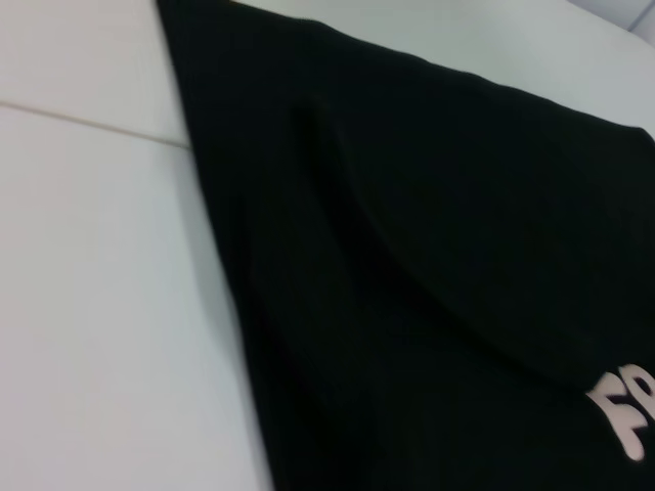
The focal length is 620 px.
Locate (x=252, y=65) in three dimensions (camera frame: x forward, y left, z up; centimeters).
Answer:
(37.7, 4.1, 11.0)

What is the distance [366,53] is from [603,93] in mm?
361

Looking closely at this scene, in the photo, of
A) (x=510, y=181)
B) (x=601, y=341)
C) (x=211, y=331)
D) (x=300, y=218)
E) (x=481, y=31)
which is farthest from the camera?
(x=481, y=31)

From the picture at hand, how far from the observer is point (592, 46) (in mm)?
818

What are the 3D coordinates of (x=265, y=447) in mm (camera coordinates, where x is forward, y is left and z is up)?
(214, 19, -68)

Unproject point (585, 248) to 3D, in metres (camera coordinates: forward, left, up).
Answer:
(0.426, -0.180, 0.001)

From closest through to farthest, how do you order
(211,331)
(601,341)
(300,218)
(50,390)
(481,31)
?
(50,390)
(211,331)
(300,218)
(601,341)
(481,31)

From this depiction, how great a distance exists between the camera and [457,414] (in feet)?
0.857

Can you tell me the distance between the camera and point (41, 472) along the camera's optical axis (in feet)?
0.581

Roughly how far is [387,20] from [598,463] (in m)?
0.397

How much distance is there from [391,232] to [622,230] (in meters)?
0.236

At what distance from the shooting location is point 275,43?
0.410 metres

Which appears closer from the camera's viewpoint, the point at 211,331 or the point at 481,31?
the point at 211,331

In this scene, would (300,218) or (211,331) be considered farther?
(300,218)

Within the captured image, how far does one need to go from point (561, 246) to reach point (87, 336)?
31.2 centimetres

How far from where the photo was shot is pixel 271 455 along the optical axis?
0.213 meters

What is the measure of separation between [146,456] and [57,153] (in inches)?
5.39

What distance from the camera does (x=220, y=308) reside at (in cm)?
24.6

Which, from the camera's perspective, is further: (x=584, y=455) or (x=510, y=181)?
(x=510, y=181)

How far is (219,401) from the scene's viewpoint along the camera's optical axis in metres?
0.218

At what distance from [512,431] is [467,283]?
0.278 ft

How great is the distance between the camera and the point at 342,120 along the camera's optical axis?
1.279 ft

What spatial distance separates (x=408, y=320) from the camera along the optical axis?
0.291 meters
